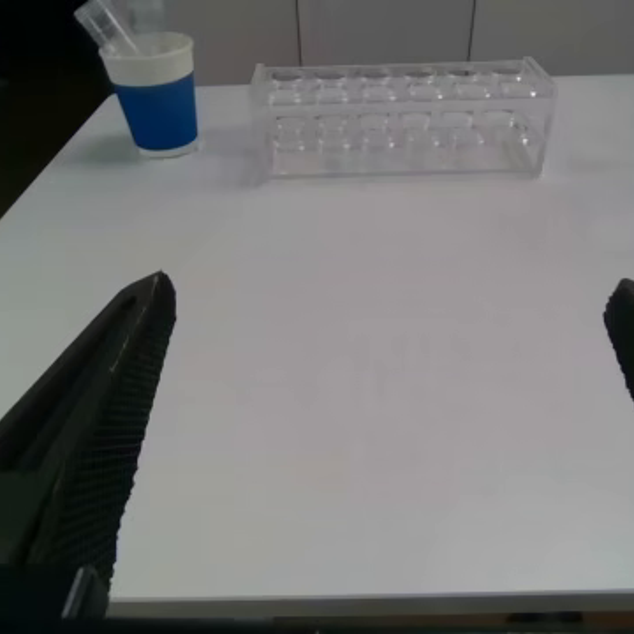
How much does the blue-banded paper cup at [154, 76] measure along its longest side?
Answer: Roughly 104 millimetres
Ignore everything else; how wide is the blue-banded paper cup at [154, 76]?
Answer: Roughly 62 millimetres
